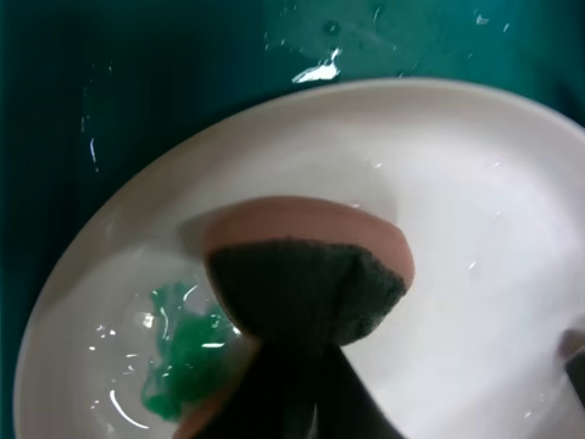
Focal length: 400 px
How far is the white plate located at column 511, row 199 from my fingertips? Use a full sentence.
From the end effector fingertips to the white plate located at column 511, row 199 it is 80 millimeters.
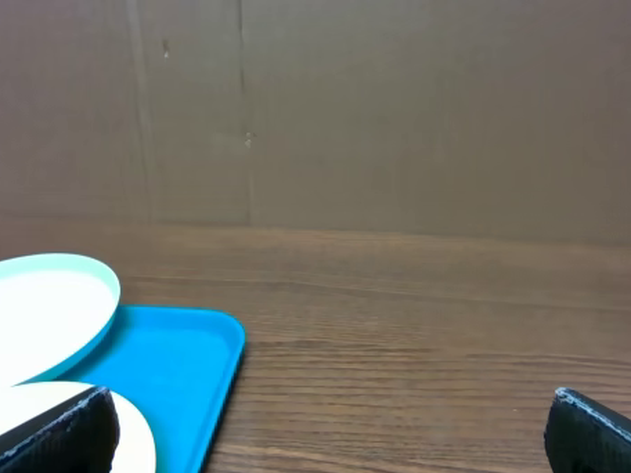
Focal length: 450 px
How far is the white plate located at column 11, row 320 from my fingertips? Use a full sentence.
From the end effector fingertips to the white plate located at column 11, row 320 it is 426 millimeters.
